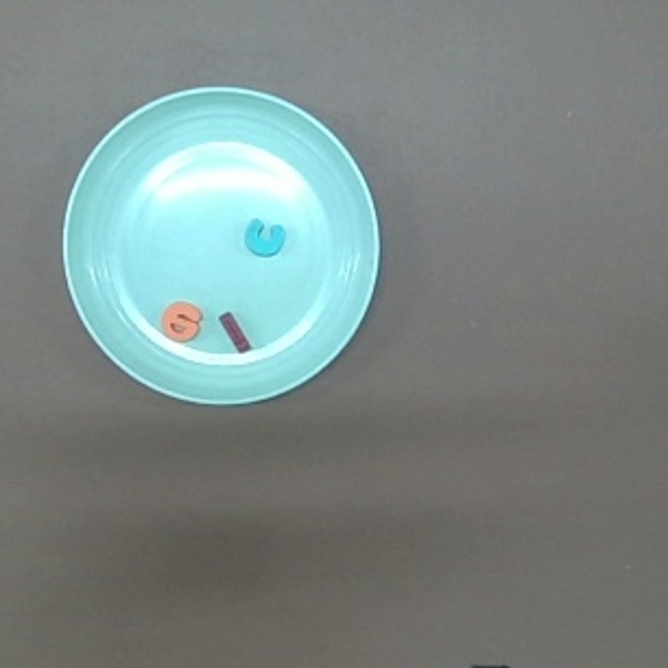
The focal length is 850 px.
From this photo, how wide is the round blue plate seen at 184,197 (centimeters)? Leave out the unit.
19.6
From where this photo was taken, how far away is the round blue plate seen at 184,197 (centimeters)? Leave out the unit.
54.2
